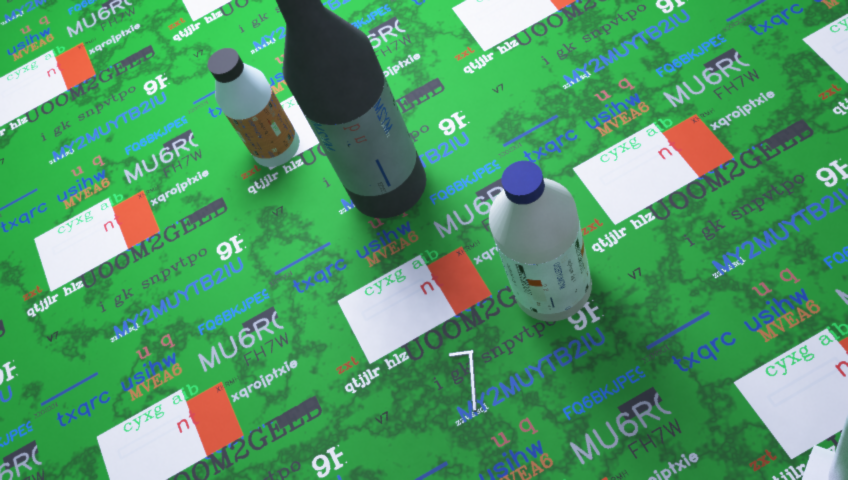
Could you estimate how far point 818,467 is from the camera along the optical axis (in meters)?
0.581

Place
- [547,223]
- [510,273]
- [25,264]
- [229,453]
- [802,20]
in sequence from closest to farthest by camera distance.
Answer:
[547,223]
[510,273]
[229,453]
[802,20]
[25,264]

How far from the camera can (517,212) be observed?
29.75 inches

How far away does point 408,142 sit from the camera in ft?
3.001

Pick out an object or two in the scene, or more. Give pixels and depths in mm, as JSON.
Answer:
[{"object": "hex key", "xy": [471, 375], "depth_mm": 858}]

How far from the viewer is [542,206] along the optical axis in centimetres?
75.3

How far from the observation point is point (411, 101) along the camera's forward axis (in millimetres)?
1026

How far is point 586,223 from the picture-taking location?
909 mm

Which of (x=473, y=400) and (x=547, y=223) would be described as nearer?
(x=547, y=223)

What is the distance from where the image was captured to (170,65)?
113.2cm

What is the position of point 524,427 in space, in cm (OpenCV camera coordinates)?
(8.1, 15.2, 82.8)

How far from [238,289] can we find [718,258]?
0.435 meters

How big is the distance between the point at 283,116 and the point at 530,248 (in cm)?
33.7

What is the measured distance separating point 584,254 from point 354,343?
0.221 meters

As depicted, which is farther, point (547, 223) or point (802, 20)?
point (802, 20)

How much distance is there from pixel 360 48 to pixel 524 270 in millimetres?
217

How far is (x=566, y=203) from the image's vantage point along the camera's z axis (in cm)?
77.1

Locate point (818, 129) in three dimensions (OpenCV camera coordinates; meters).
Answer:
(0.347, -0.097, 0.901)
